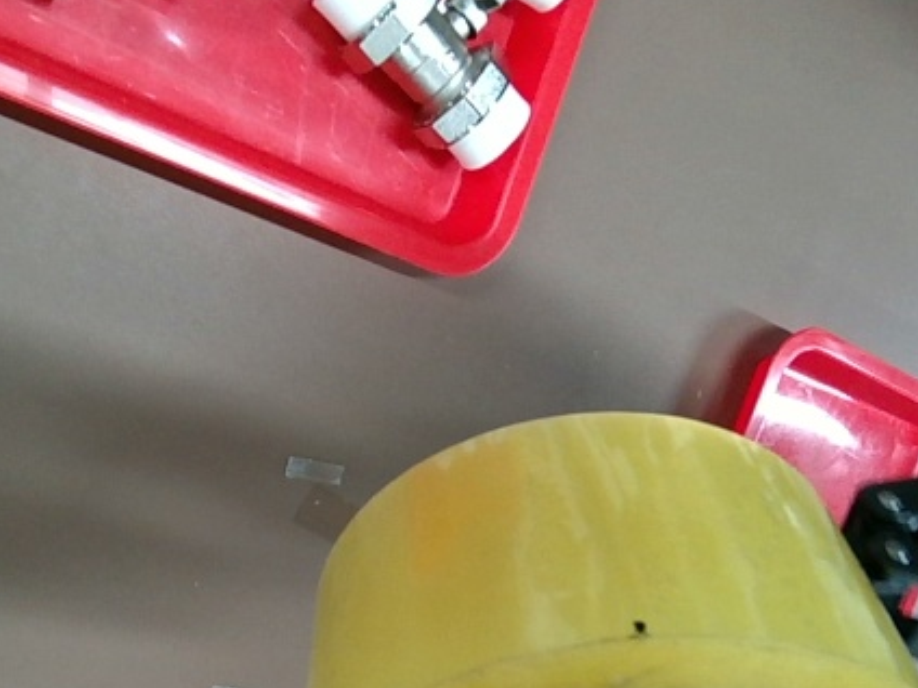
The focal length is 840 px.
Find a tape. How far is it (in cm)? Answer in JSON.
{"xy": [611, 617], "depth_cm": 10.9}
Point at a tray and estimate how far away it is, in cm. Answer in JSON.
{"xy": [221, 81], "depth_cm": 36.4}
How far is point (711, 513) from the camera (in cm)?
12.4
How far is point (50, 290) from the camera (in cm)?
35.7
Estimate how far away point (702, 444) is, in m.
0.14
